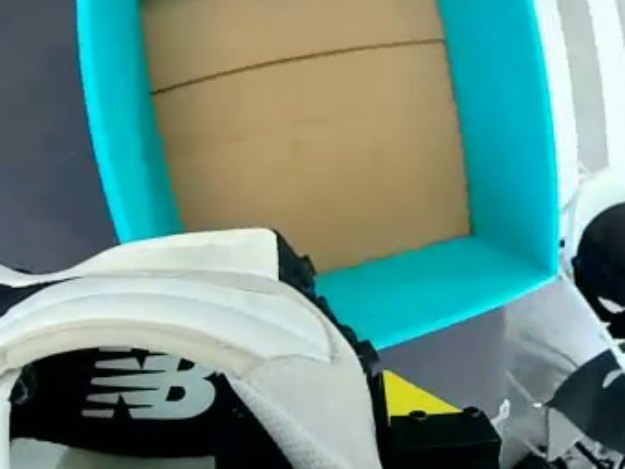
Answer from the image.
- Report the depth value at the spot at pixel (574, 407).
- 88.3 cm
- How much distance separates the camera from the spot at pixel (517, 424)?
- 154.6 cm
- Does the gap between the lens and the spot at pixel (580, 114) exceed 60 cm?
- Yep
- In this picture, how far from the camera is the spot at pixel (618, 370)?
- 87.1 cm
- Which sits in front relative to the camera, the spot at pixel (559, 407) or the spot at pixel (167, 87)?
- The spot at pixel (167, 87)
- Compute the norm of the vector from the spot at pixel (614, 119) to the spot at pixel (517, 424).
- 152.1 cm
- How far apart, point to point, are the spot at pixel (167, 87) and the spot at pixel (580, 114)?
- 151.8 cm
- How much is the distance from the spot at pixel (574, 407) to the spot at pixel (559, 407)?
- 5.1 cm
